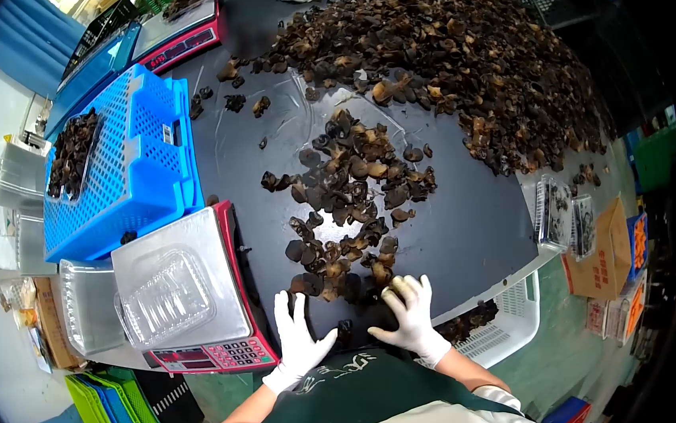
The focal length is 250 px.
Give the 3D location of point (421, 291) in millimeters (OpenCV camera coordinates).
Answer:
(148, 138, 393)

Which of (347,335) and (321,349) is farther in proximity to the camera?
(347,335)

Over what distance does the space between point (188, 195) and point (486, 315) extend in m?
1.119

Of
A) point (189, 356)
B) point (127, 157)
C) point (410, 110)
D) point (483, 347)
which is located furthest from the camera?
point (483, 347)

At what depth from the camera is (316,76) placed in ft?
1.521

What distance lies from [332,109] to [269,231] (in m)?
0.281

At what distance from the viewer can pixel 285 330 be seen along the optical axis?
1.225 feet

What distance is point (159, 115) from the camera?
1.373ft

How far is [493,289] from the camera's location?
0.425m

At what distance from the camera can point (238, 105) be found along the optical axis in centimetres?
47.9

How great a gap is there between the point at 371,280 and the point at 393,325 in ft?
0.330

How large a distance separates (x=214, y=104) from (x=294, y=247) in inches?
15.58

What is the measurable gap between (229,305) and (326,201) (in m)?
0.244

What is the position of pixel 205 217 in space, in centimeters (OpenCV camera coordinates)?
(-21.2, 1.0, 35.0)

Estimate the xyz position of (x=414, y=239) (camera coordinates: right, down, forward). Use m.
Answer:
(0.144, 0.052, 0.444)

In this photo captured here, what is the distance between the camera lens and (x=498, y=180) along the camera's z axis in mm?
452

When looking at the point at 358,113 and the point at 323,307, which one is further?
the point at 358,113

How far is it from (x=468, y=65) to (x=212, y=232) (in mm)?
614

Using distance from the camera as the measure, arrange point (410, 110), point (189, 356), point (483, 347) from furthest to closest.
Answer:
point (483, 347), point (410, 110), point (189, 356)

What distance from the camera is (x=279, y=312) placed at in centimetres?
38.9

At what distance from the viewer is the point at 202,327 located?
1.053 feet

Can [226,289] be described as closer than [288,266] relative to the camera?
Yes

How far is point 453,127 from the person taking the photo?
1.553 feet
